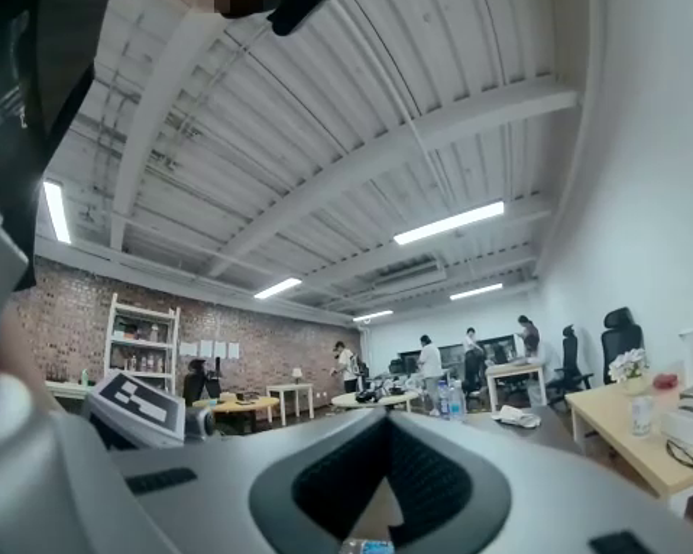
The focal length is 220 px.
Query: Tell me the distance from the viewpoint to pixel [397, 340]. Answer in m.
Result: About 5.30 m.
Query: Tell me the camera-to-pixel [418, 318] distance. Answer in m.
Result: Its depth is about 5.18 m.
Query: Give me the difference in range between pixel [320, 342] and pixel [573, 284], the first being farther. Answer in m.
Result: Pixel [320, 342] sits 3.90 m further back.
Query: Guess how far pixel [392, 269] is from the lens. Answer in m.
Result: I'd estimate 4.52 m.
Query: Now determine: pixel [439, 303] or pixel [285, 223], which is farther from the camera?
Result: My answer is pixel [439, 303].
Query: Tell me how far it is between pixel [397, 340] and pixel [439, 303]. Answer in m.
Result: Roughly 1.45 m in a straight line.
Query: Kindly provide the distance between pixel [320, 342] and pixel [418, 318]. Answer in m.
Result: About 2.81 m apart.
